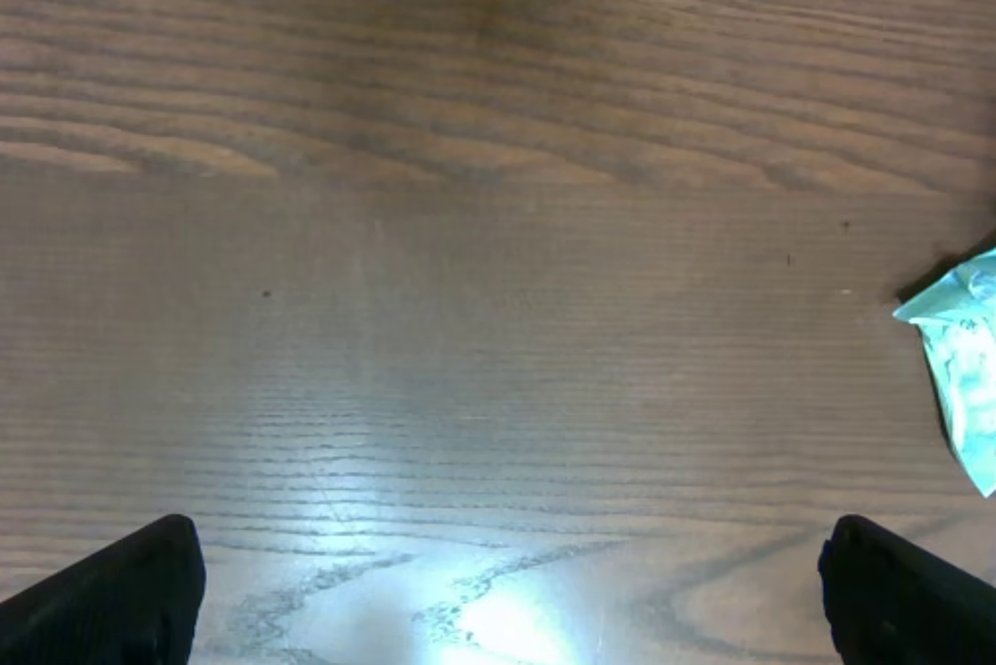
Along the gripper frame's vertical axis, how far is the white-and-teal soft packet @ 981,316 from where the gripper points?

6.8 centimeters down

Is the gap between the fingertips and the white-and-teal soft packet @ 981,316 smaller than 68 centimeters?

Yes

